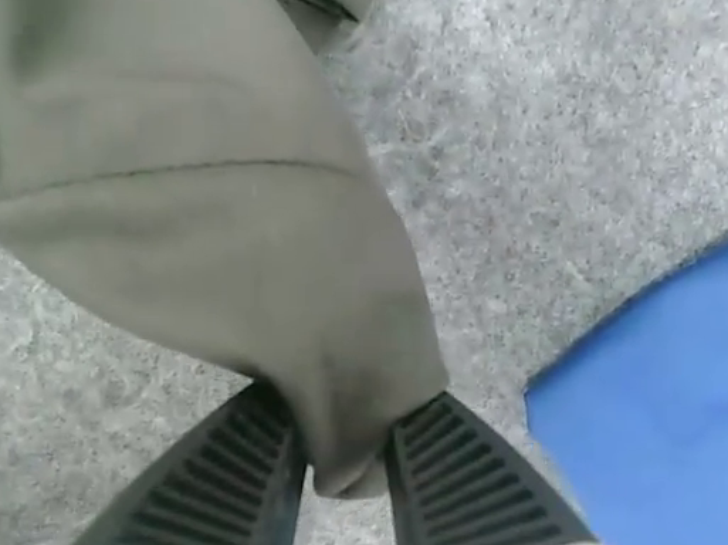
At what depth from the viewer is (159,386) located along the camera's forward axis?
0.22 meters

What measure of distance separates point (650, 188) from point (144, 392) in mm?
201

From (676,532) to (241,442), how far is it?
22.6 cm

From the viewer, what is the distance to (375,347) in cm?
13.0

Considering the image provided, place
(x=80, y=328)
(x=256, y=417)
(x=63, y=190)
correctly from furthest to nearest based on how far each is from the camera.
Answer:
(x=80, y=328) → (x=63, y=190) → (x=256, y=417)

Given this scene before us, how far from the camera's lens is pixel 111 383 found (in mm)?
216

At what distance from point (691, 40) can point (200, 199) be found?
0.20 m

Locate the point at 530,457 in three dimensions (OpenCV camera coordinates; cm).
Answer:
(6.8, 7.5, 26.4)

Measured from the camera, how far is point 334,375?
128mm

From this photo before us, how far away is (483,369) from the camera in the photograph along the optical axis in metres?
0.25

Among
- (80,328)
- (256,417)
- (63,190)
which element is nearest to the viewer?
(256,417)

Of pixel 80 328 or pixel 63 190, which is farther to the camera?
pixel 80 328

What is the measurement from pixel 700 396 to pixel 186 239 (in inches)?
8.28

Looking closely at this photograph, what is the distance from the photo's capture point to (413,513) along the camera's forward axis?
0.09 metres

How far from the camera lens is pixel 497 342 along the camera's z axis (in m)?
0.25

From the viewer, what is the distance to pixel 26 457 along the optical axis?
215 mm

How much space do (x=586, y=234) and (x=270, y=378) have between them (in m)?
0.16

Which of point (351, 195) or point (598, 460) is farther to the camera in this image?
point (598, 460)

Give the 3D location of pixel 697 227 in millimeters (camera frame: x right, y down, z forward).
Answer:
(134, -18, 257)

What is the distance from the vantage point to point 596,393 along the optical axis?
24.6 centimetres

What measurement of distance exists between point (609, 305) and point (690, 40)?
0.10 metres

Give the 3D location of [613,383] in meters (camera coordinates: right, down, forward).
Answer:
(0.095, 0.043, 0.246)

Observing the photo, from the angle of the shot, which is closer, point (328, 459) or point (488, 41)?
point (328, 459)
